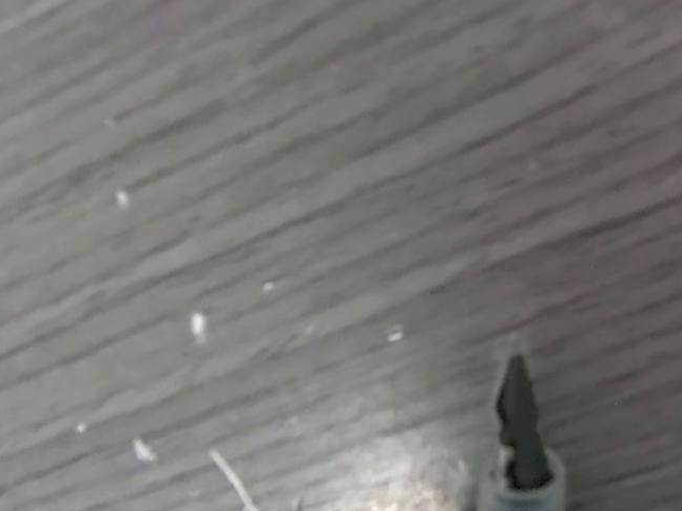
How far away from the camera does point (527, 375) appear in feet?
0.275

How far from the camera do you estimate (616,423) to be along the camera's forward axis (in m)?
0.082

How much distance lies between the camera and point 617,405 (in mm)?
81

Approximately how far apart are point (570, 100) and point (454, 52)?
14 mm

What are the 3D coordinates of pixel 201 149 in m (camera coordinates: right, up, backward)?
(-0.015, 0.012, -0.091)

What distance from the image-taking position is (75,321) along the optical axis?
10.7 centimetres

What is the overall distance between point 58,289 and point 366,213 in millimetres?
44

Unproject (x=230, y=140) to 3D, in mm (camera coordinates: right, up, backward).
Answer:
(-12, 13, -90)

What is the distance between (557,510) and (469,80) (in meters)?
0.048

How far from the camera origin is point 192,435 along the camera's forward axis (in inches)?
4.17

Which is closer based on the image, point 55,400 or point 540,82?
point 540,82

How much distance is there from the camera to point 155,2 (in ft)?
0.288

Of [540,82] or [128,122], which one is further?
[128,122]

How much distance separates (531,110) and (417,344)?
0.101 ft

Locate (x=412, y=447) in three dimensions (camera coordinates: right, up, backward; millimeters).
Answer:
(10, -23, -94)

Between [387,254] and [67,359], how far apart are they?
4.8cm

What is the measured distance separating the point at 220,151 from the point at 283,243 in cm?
1.3

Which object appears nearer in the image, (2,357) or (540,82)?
(540,82)

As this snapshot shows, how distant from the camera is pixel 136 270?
10.0 centimetres

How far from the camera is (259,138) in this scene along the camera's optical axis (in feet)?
0.289

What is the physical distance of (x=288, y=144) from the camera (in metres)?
0.087
